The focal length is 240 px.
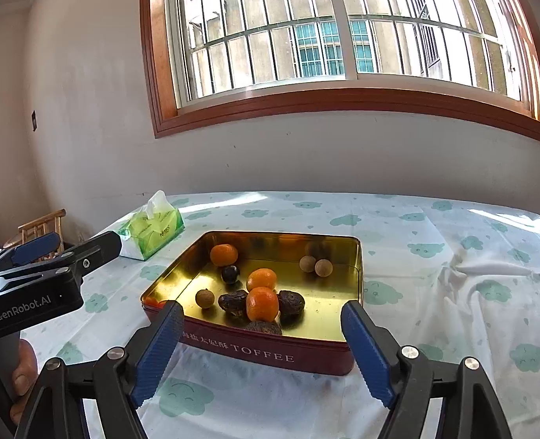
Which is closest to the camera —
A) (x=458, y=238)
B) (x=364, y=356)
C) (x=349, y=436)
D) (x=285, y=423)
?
(x=364, y=356)

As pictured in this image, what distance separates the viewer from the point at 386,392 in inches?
2.27

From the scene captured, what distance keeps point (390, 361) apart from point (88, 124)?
1.595 meters

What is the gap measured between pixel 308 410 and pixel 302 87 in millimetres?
816

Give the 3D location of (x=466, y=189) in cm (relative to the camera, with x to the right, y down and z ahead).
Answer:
(59.5, -10.7, 55.2)

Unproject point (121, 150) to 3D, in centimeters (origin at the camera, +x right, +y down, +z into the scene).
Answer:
(-73.5, -35.8, 101.1)

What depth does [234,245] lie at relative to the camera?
14.76 inches

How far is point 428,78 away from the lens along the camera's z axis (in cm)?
55.7

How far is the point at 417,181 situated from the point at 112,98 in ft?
4.385

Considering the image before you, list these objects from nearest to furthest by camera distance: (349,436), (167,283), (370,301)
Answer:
(349,436)
(370,301)
(167,283)

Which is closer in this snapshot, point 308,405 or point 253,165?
point 308,405

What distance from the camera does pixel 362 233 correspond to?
417mm

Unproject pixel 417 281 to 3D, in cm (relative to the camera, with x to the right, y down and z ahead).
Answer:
(20.2, 8.1, 27.9)

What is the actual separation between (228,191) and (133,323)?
0.666 metres

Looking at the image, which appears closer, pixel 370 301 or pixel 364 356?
pixel 364 356

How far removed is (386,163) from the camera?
637 millimetres

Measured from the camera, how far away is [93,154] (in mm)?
1114

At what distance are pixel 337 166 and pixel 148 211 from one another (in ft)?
1.753

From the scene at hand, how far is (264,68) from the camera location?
33.56 inches

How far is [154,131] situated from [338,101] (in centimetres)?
72.3

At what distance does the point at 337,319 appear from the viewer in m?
0.248

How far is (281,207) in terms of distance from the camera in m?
0.575

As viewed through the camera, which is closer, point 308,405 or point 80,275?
point 80,275
